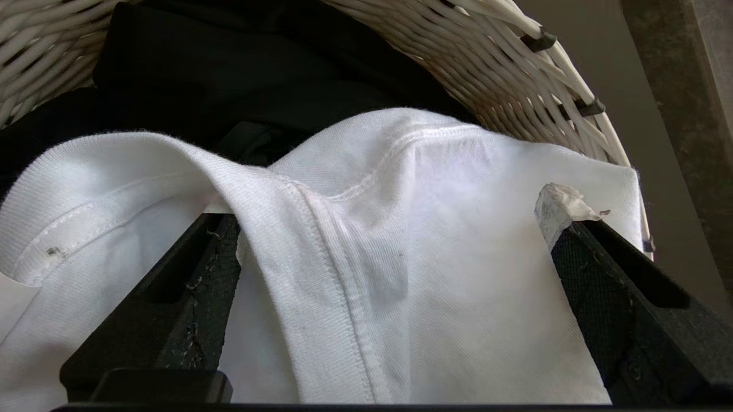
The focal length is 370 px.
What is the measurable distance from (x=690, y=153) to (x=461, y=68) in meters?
0.253

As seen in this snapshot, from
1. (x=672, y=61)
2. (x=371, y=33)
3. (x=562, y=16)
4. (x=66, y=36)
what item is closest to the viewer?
(x=66, y=36)

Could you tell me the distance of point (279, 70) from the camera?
0.171 meters

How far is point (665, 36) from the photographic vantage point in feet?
0.883

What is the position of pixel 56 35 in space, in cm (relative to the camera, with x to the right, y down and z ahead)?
(-12.4, -6.8, 14.9)

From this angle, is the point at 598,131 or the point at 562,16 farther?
the point at 562,16

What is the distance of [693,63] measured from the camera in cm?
26.6

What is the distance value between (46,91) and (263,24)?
104 mm

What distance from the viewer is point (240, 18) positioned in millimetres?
162

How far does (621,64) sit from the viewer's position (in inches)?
12.34

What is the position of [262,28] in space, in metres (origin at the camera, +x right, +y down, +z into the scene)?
(-0.048, -0.079, 0.168)

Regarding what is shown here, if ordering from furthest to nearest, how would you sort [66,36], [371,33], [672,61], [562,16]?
1. [562,16]
2. [672,61]
3. [371,33]
4. [66,36]

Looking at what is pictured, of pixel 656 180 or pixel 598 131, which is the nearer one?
pixel 598 131

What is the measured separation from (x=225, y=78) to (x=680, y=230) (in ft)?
1.501

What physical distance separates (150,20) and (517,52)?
0.151 metres

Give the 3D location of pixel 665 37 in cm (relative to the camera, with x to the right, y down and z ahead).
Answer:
(21.5, -12.2, 27.0)

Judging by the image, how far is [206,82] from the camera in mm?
156

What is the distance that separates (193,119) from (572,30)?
1.094 feet

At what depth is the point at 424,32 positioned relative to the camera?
0.179 meters

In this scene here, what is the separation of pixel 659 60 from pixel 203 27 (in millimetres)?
320

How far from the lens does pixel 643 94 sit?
31.4 cm

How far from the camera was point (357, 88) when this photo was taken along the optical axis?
189 millimetres

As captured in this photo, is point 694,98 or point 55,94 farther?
point 694,98
